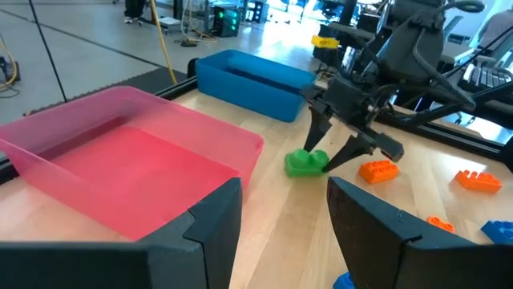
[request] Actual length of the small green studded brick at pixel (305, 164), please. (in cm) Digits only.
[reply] 6.7
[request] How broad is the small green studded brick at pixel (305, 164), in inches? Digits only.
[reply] 1.5
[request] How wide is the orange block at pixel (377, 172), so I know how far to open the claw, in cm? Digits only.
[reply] 3.4
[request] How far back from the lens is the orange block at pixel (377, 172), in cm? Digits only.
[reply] 42.7
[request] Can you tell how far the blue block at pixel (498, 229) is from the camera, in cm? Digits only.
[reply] 36.8
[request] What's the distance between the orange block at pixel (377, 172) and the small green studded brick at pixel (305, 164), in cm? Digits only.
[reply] 12.6
